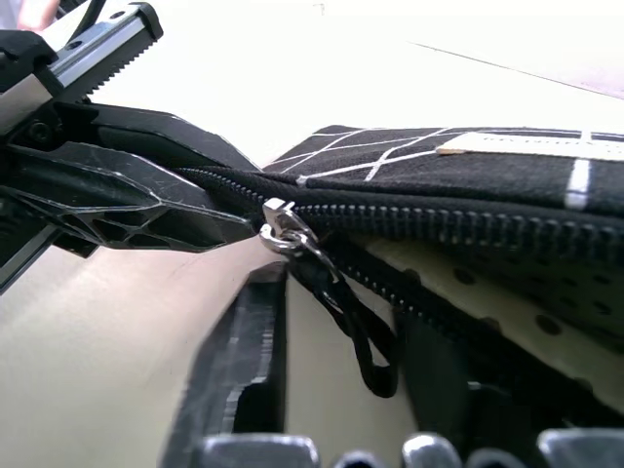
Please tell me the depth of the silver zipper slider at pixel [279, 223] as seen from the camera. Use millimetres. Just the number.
76

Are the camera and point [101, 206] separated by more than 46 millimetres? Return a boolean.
True

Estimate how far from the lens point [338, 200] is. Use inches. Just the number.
2.7

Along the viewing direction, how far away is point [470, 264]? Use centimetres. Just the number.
6.5

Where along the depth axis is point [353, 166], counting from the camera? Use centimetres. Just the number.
8.5

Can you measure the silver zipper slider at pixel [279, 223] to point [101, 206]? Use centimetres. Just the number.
4.5

